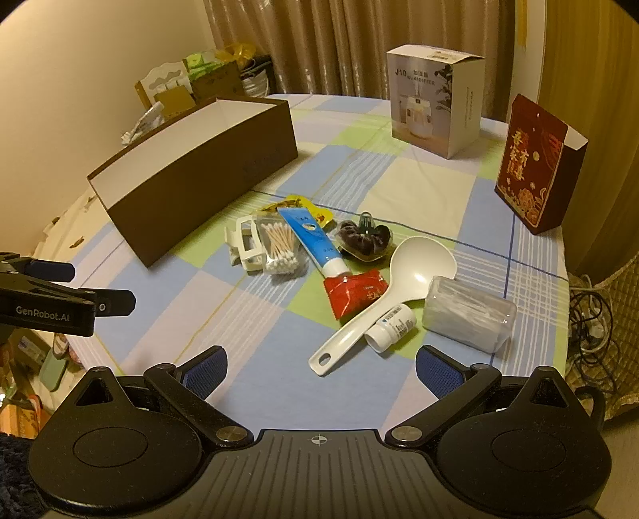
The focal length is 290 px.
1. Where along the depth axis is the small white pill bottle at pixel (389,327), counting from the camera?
Approximately 264 millimetres
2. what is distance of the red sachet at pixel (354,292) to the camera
Approximately 292 millimetres
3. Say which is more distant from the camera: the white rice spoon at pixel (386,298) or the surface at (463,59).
The surface at (463,59)
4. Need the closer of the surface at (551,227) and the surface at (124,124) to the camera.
The surface at (551,227)
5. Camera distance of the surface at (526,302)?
Approximately 277 millimetres
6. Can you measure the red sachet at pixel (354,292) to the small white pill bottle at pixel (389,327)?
Approximately 52 millimetres
